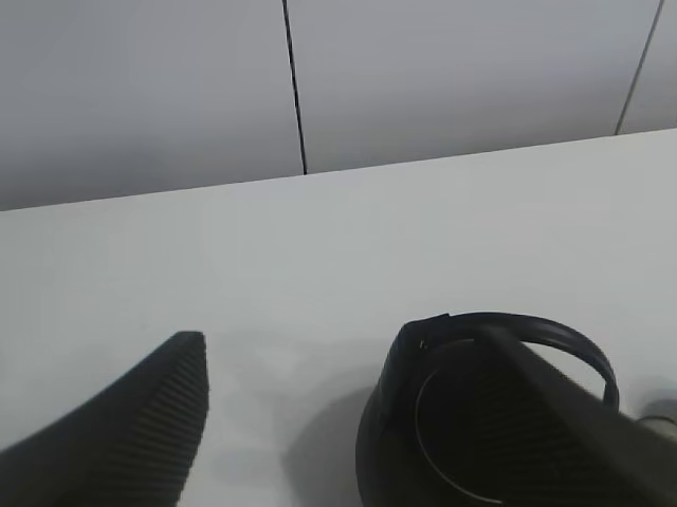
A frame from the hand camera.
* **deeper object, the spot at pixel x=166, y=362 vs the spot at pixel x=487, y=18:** spot at pixel x=487, y=18
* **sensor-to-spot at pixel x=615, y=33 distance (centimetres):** 56.7
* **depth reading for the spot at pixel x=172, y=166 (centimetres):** 59.8
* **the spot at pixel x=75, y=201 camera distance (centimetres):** 61.0
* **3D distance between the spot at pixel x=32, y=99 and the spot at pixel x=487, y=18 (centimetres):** 46.0
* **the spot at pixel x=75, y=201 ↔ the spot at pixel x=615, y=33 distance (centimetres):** 62.9
